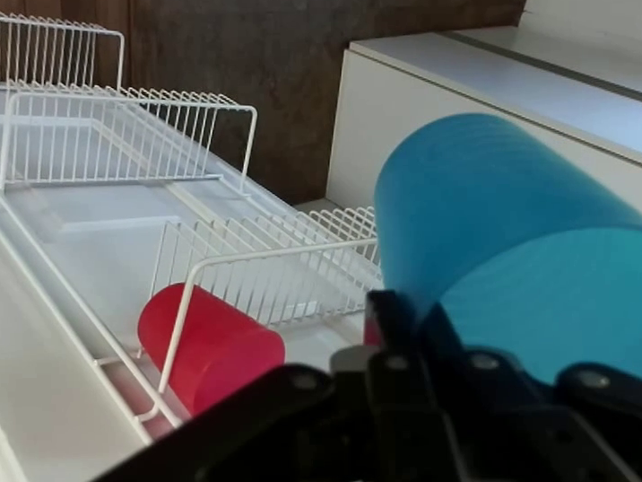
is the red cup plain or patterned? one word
plain

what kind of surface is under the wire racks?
a smooth white surface

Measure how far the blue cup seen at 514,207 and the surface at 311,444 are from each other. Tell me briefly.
Roughly 2.9 inches.

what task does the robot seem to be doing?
putting cups on a rack

